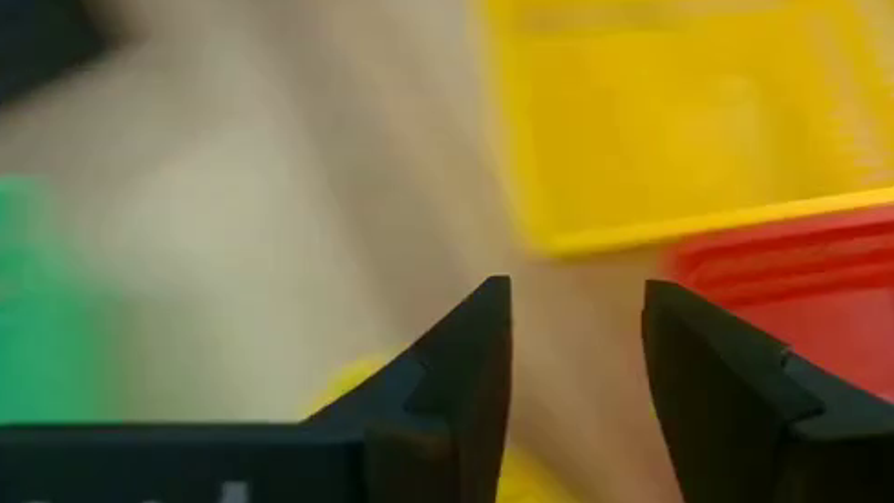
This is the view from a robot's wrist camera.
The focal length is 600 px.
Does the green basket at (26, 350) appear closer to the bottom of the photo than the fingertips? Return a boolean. True
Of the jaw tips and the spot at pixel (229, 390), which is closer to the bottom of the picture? The spot at pixel (229, 390)
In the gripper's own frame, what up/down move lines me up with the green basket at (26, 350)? Down by 51 mm
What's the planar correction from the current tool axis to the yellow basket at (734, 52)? Right by 75 mm / up by 25 mm
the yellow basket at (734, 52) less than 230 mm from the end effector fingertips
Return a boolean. True
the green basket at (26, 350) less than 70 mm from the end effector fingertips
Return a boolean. False
